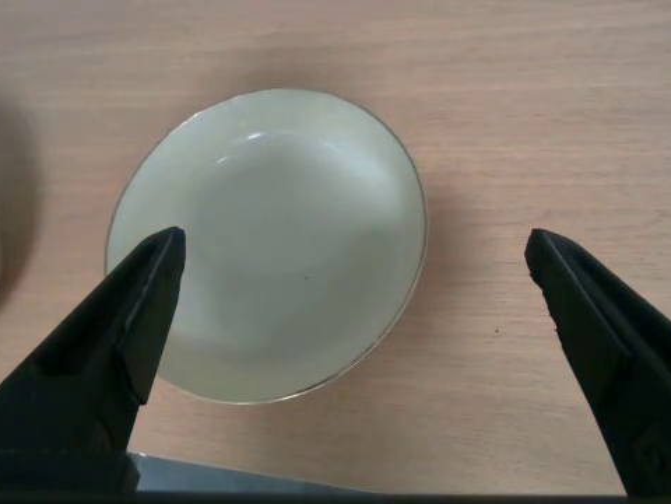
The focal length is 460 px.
Is the surface at 592,191 less than 10 inches from the camera? Return JSON.
Answer:
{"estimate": true}
If I'm looking through this camera, how far away is the surface at 312,245? (in inches) No need to be exact. Return JSON.
Answer:
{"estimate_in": 8}
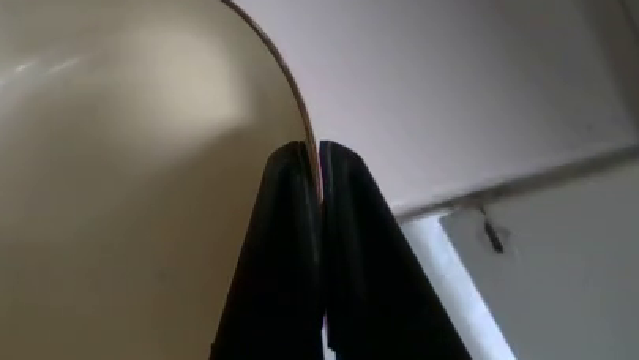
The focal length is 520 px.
Is the surface at 13,196 less than 15 inches from the camera? Return JSON.
Answer:
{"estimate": true}
If I'm looking through this camera, how far away is the surface at 152,131? (in inches) No need to be exact. Return JSON.
Answer:
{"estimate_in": 7}
